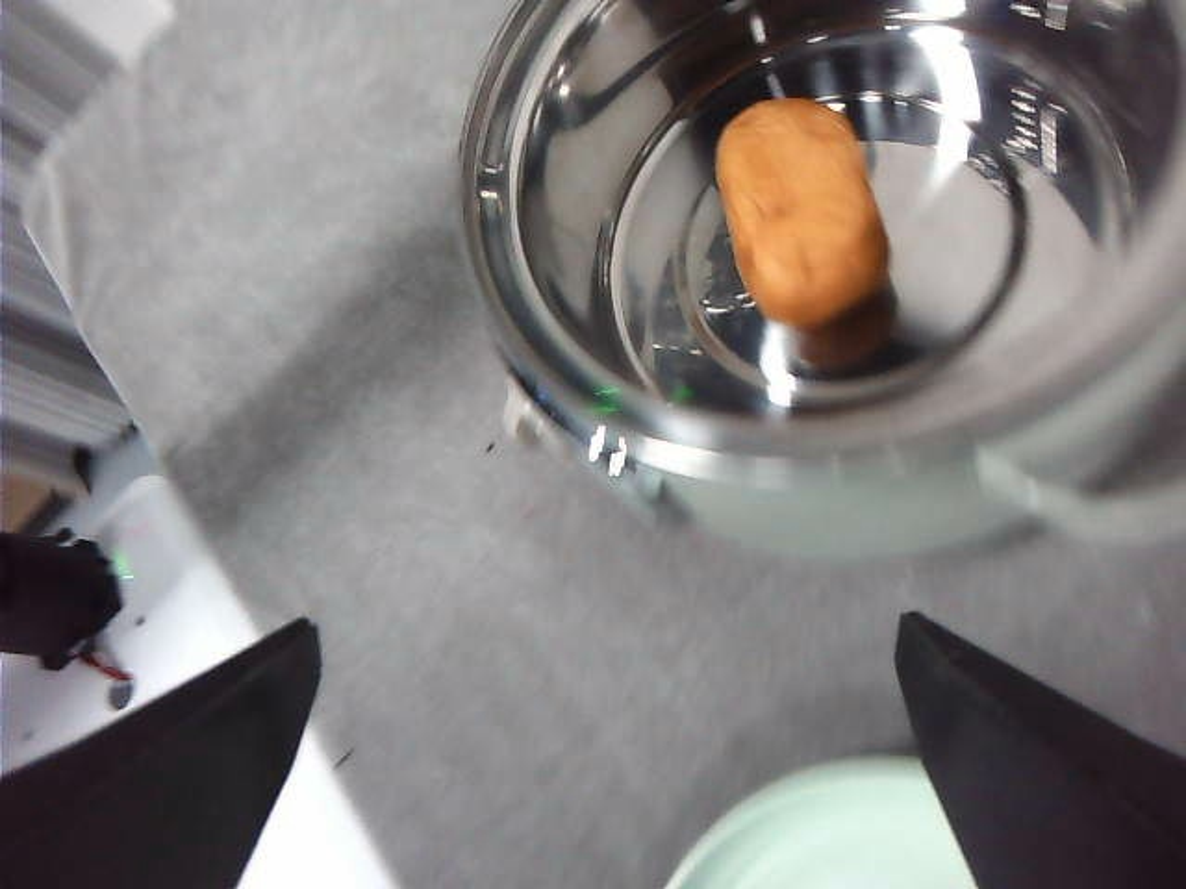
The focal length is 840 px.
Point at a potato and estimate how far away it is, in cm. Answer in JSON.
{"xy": [803, 210], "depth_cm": 28.0}
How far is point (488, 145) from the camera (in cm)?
29.8
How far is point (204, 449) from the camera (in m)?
0.488
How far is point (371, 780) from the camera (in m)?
0.386
